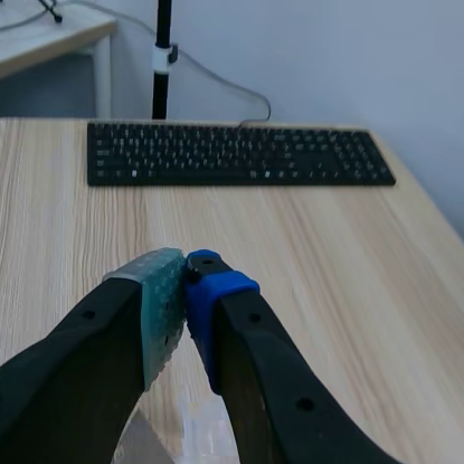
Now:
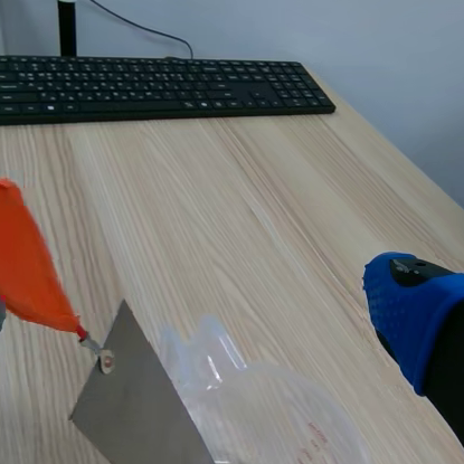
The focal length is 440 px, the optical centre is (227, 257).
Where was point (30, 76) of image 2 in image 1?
[122, 142]
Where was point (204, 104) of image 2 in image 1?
[267, 173]
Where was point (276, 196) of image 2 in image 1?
[318, 272]
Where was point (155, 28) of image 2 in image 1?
[240, 85]
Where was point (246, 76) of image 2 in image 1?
[313, 145]
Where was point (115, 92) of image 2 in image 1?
[190, 159]
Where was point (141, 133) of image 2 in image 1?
[207, 200]
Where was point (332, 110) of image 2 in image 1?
[392, 183]
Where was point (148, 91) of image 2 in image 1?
[219, 158]
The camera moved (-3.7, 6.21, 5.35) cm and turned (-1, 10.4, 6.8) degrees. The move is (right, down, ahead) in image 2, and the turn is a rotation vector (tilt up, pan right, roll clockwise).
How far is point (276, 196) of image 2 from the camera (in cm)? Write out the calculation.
Match in image 1: (318, 272)
Lens distortion: small
With the camera's turn undone = (318, 272) rotated by (1, -10.4, -6.8) degrees = (238, 258)
Disparity in y = 258 - 196 = 62 px
Pixels from centre = 258 - 257 = 1 px
Depth = (focal length · move down - pixels from centre · move ahead) / disparity = (440 · 6.21 - 1 · 5.35) / 62 = (2732.4 - 5.35) / 62 = 2727.05 / 62 = 44.0 cm
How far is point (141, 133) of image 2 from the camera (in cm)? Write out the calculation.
Match in image 1: (207, 200)
Lens distortion: small
With the camera's turn undone = (207, 200) rotated by (1, -10.4, -6.8) degrees = (118, 198)
Disparity in y = 198 - 133 = 65 px
Pixels from centre = 198 - 257 = -59 px
Depth = (focal length · move down - pixels from centre · move ahead) / disparity = (440 · 6.21 - (-59) · 5.35) / 65 = (2732.4 - (-315.65)) / 65 = 3048.05 / 65 = 46.9 cm
